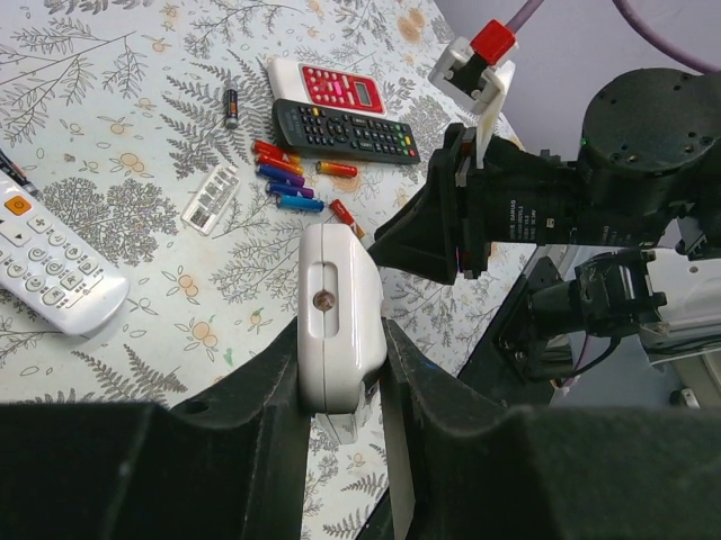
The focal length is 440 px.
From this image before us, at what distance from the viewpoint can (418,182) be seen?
1.643ft

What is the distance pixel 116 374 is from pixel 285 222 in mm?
174

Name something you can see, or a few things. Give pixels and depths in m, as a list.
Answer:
- batteries (288, 181): 0.381 m
- red-and-white remote (326, 88): 0.428 m
- white remote control (62, 264): 0.247 m
- black remote (343, 128): 0.420 m
- small ribbed white cover (211, 200): 0.340 m

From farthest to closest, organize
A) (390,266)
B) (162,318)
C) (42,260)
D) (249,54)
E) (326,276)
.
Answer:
(249,54) → (390,266) → (162,318) → (42,260) → (326,276)

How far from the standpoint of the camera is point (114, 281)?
0.861 feet

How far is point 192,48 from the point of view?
369mm

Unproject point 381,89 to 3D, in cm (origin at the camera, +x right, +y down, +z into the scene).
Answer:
(3.4, -21.4, 51.0)

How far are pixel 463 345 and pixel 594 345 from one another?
287mm

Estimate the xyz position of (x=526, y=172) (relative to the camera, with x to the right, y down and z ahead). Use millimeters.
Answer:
(114, -66, 286)

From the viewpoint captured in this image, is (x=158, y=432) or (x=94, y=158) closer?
(x=158, y=432)

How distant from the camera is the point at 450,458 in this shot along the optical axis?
0.155 ft

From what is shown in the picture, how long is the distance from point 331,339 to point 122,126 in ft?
0.96

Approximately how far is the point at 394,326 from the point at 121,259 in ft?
0.75

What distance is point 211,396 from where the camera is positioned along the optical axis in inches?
3.21

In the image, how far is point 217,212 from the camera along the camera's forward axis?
341mm

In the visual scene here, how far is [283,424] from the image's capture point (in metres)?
0.08

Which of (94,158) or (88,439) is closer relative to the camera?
(88,439)

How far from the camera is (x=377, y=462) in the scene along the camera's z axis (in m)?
0.36
